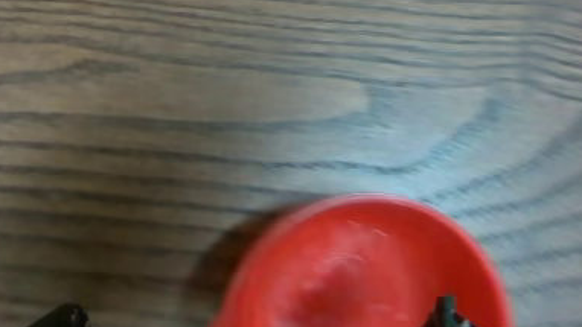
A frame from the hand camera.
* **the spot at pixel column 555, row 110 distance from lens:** 0.15 meters
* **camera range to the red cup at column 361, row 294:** 0.14 meters
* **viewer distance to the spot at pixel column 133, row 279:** 0.14 meters
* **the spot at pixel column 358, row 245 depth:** 0.14 meters
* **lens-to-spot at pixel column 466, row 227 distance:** 0.15 meters
